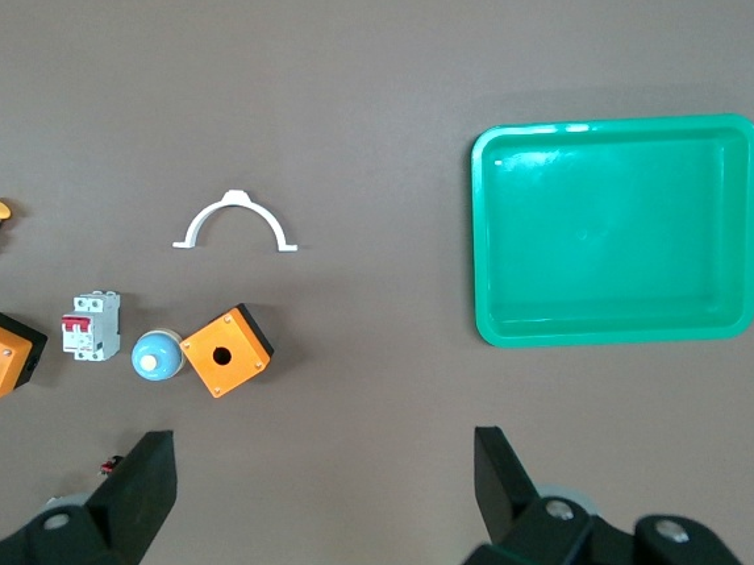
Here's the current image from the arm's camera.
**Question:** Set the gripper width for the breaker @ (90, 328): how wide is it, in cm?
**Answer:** I'd say 6.4 cm.

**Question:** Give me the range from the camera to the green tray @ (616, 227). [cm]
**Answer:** Somewhere near 61.9 cm.

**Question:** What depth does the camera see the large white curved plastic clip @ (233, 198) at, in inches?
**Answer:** Somewhere near 24.3 in.

